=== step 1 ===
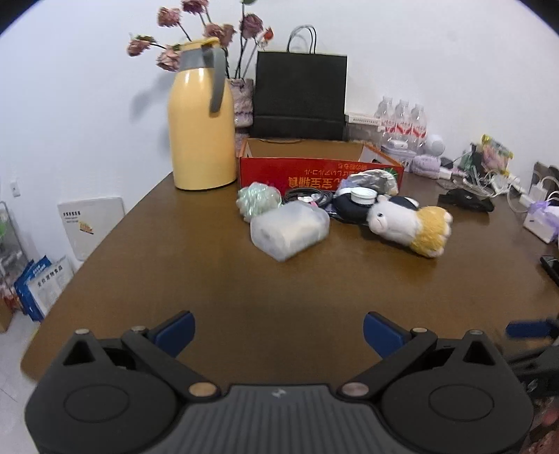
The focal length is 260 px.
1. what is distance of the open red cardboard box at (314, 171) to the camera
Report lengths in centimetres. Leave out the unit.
45.9
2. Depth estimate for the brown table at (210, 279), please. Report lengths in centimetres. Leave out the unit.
28.0
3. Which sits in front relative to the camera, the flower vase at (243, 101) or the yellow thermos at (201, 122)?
yellow thermos
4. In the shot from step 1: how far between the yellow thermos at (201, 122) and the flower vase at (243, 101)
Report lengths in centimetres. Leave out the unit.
27.4
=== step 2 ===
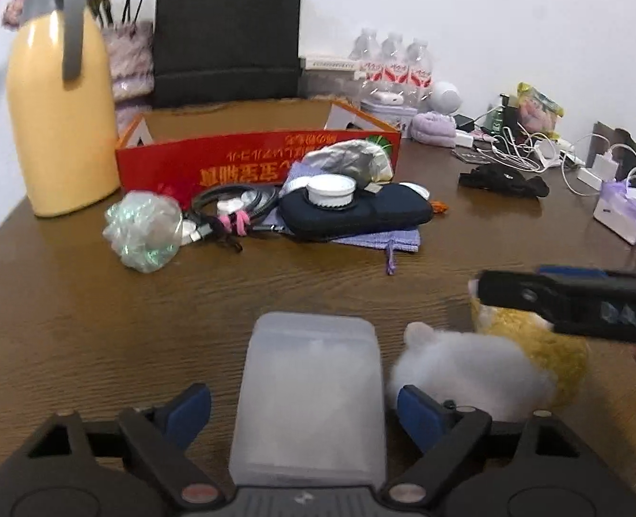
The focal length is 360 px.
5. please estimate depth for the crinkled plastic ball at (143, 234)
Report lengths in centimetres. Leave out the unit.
24.2
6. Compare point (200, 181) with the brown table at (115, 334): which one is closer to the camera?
brown table at (115, 334)
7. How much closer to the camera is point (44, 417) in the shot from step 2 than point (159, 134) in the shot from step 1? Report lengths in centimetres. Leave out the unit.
61.9
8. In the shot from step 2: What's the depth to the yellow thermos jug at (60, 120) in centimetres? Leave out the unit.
28.8
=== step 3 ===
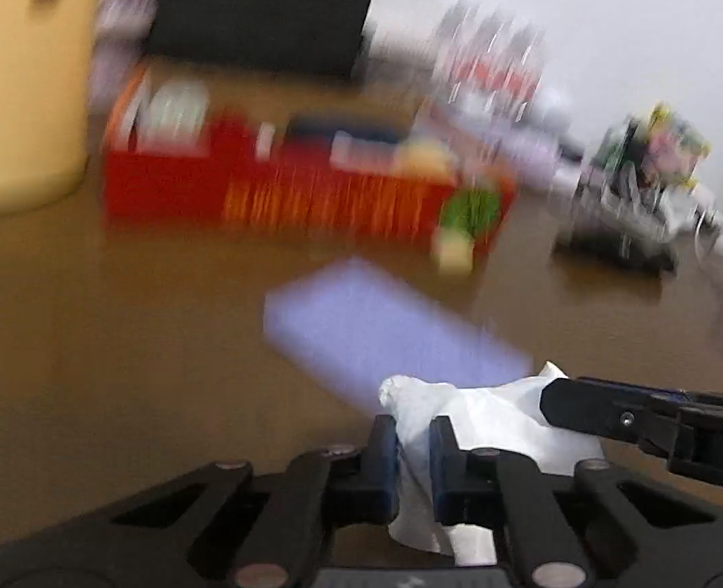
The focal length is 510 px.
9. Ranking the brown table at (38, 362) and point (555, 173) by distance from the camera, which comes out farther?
point (555, 173)
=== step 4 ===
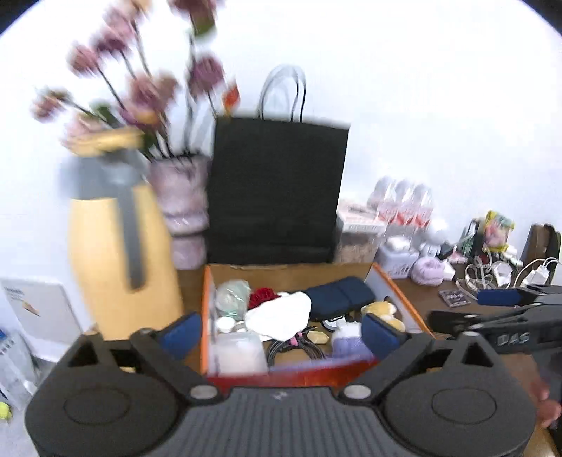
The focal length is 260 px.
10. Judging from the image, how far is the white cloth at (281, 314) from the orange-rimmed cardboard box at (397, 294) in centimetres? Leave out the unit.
20.9
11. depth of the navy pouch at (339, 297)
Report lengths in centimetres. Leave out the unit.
45.4
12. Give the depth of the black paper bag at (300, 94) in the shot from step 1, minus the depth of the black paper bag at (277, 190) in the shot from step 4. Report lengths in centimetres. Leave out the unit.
13.1
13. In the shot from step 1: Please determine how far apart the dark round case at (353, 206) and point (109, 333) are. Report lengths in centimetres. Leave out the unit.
36.3
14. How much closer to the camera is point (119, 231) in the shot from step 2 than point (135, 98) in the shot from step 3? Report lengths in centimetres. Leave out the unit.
16.0
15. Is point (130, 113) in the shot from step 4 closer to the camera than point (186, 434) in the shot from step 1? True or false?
false
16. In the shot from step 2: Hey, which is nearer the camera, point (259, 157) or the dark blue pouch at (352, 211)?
dark blue pouch at (352, 211)
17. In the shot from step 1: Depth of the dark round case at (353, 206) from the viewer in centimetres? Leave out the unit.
38.3
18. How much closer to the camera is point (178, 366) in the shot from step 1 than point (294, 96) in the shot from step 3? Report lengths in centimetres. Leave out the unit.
47.3
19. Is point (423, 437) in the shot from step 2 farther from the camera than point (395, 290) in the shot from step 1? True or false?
false
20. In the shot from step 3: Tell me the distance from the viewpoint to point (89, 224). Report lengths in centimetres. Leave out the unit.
33.2
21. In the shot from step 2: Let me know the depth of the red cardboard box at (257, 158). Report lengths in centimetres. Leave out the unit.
36.5
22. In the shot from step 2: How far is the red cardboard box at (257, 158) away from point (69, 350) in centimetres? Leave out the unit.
26.3
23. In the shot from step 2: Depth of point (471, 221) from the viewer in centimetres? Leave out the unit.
38.1
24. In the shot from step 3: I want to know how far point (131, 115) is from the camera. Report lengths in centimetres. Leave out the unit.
37.9
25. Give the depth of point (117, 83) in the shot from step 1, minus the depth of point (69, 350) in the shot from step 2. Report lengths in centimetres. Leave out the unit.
45.7
